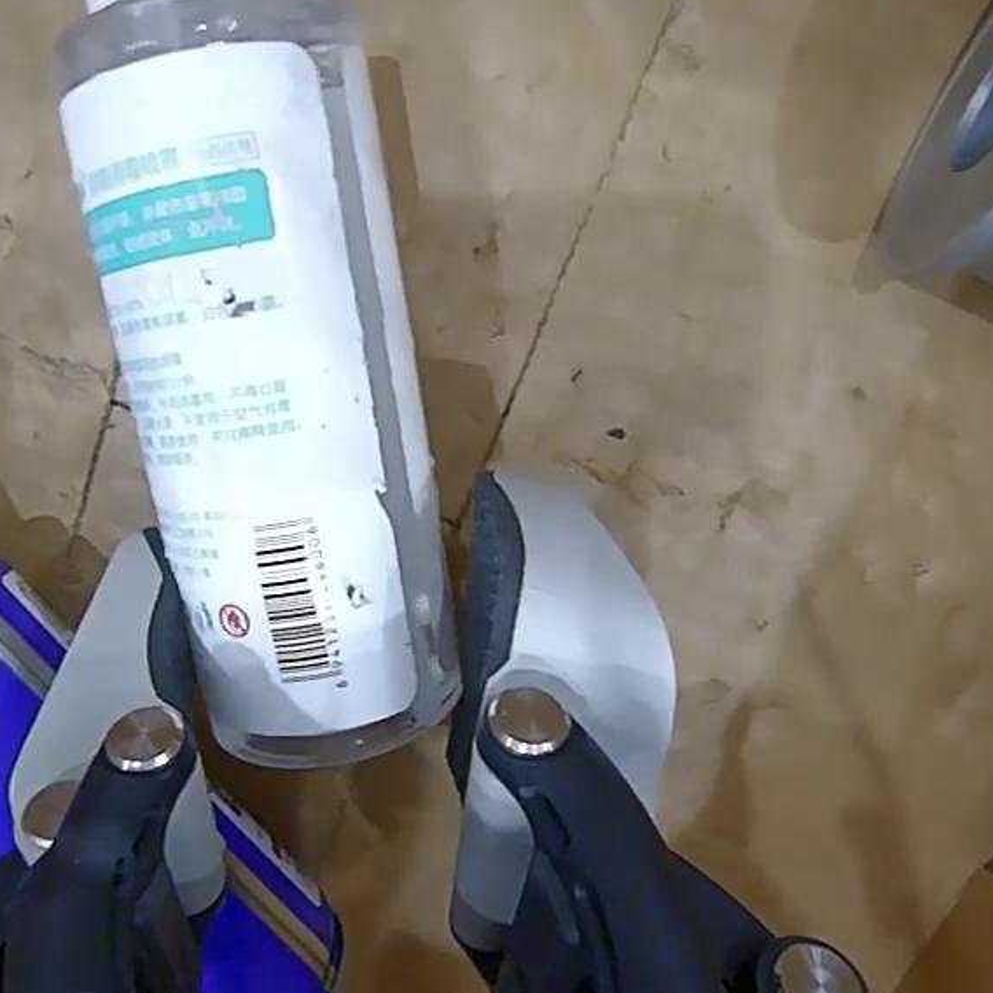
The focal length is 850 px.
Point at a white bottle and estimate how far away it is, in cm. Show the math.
Location: (221, 130)
Edge pixels: (85, 221), (383, 171)
Apparent size = sqrt((383 - 85)^2 + (221 - 171)^2) = 302 px
Real size: about 3.5 cm
Depth = focal length * real size / apparent size = 850 * 3.5 / 302 = 9.9 cm
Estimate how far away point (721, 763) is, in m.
0.14
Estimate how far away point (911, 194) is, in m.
0.11
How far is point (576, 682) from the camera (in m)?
0.09
